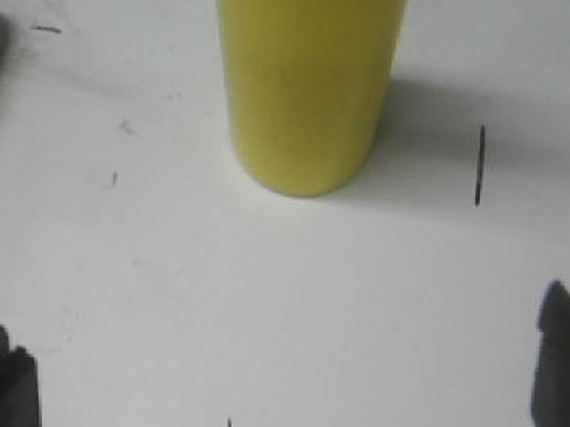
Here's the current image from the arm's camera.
Where along the depth axis is the surface at column 107, row 345, counting from the camera? (in metres) Just the number.
0.297
Find the distance between the surface at column 39, row 373 and the camera. (in metres) Just the number.
0.293
Checking: how far is the surface at column 295, row 297 from my camera right now? (in metres) Just the number.
0.307
Give me the depth of the surface at column 331, row 357. (in metres) Just the number.
0.297
What's the distance to the surface at column 452, row 204 from the camera position? (in metres) Just the number.
0.325
